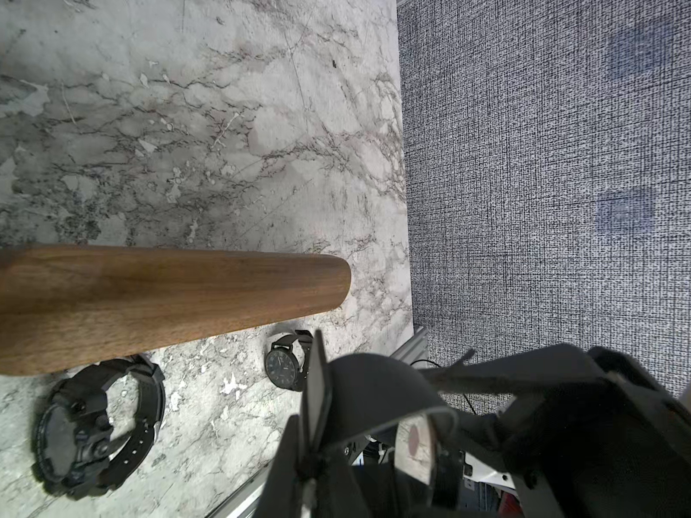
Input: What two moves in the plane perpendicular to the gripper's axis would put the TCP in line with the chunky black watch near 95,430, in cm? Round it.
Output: Left: 11 centimeters, down: 5 centimeters.
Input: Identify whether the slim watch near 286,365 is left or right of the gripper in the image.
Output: Left.
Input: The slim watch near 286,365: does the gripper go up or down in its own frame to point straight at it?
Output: Down.
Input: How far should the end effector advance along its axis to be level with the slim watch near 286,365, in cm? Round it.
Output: 16 centimeters.
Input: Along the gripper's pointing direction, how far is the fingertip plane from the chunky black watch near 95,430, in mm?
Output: 36 millimeters.
